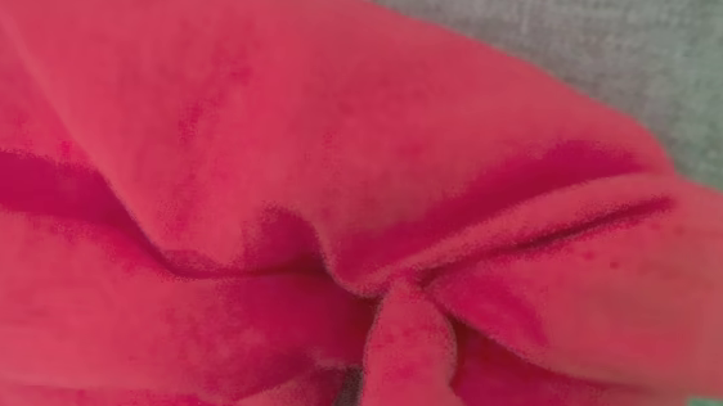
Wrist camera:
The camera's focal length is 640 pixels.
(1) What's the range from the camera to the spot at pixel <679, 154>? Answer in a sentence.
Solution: I'd say 7.3 centimetres.
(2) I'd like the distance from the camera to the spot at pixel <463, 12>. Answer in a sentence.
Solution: The depth is 8.0 centimetres.
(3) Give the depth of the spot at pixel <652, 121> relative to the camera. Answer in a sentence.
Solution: The camera is 7.3 centimetres from the spot at pixel <652, 121>.
